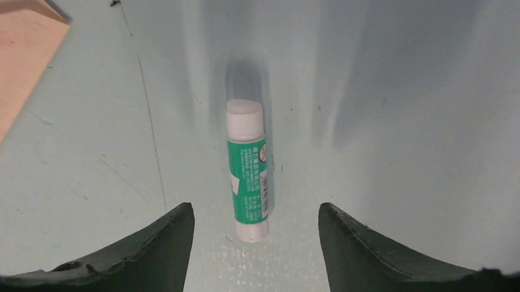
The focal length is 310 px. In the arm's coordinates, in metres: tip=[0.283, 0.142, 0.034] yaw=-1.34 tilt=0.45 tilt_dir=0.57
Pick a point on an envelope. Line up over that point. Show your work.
Envelope: pixel (7, 32)
Where the gripper would land: (258, 197)
Error right in the picture ~ -0.129 m
Error up in the picture ~ 0.077 m
Picture right, in the arm's axes = (cos(yaw), sin(yaw)) = (cos(-1.34), sin(-1.34)) = (0.229, -0.973)
Picture up, in the arm's axes = (-sin(yaw), cos(yaw)) = (0.973, 0.229)
Move = error right * picture right + error up * picture up = -0.129 * (0.229, -0.973) + 0.077 * (0.973, 0.229) = (0.045, 0.143) m
Target = tip + move = (0.283, 0.142) + (0.045, 0.143) = (0.328, 0.285) m
Distance to move = sqrt(0.045**2 + 0.143**2) = 0.150 m
Lined up to begin with (within 0.02 m)? 0.150 >= 0.02, so no
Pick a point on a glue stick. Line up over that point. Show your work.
Glue stick: pixel (243, 110)
Where the gripper would land: (258, 197)
Error right in the picture ~ -0.007 m
Error up in the picture ~ 0.044 m
Picture right, in the arm's axes = (cos(yaw), sin(yaw)) = (cos(-1.34), sin(-1.34)) = (0.229, -0.973)
Picture up, in the arm's axes = (-sin(yaw), cos(yaw)) = (0.973, 0.229)
Move = error right * picture right + error up * picture up = -0.007 * (0.229, -0.973) + 0.044 * (0.973, 0.229) = (0.041, 0.017) m
Target = tip + move = (0.283, 0.142) + (0.041, 0.017) = (0.324, 0.159) m
Distance to move = sqrt(0.041**2 + 0.017**2) = 0.044 m
Lined up to begin with (within 0.02 m)? 0.044 >= 0.02, so no
